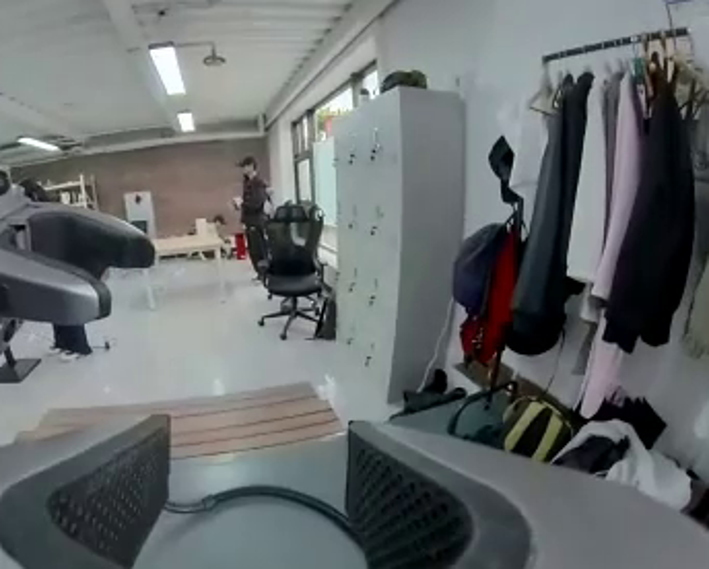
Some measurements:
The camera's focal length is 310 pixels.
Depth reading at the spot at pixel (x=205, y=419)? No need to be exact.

Around 5 ft

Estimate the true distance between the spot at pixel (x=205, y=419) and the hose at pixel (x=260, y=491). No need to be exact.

Around 2 ft

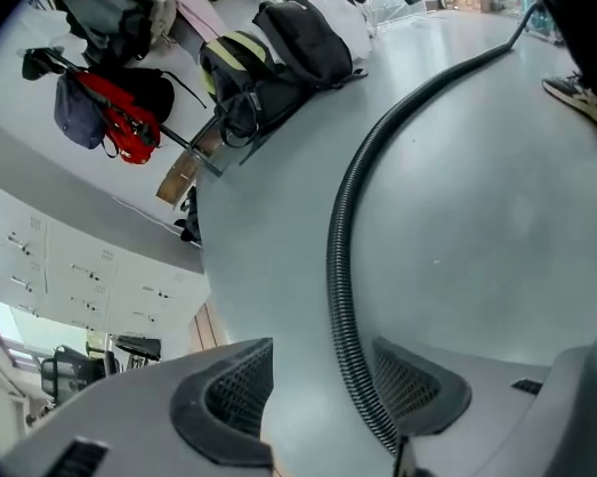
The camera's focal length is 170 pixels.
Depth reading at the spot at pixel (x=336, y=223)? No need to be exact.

Around 1 ft

